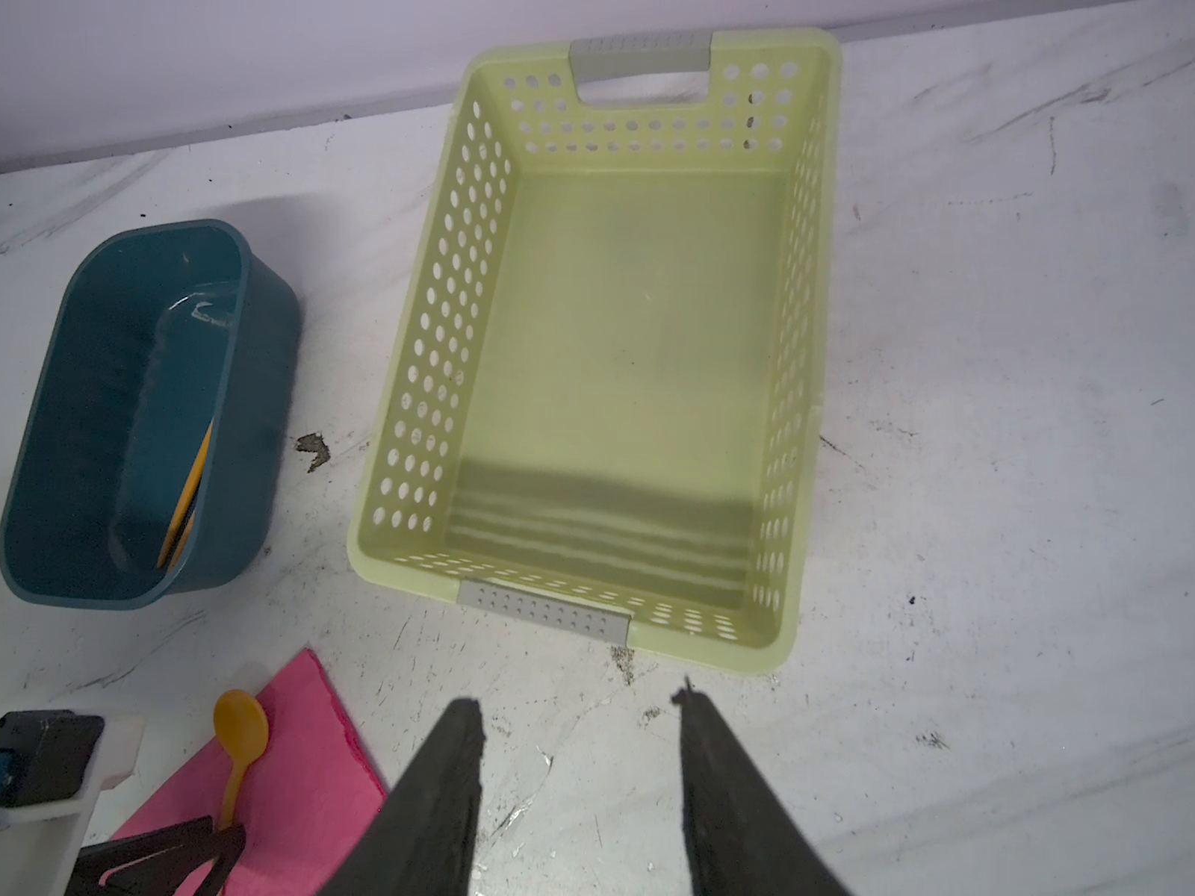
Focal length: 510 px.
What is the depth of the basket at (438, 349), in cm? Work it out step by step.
Physical span ≈ 28.9 cm
Edges: (565, 629), (638, 105)
Span in pixels = √((638 − 565)² + (629 − 105)²) = 529 px
Distance from the camera = focal length × physical span / span in pixels = 510 × 28.9 / 529 = 27.9 cm
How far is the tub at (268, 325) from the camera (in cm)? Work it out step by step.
Physical span ≈ 17.0 cm
Edges: (33, 394), (283, 441)
Span in pixels = √((283 − 33)² + (441 − 394)²) = 254 px
Distance from the camera = focal length × physical span / span in pixels = 510 × 17.0 / 254 = 34.1 cm
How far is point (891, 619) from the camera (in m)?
0.264
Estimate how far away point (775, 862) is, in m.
0.058
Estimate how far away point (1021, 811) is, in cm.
23.5
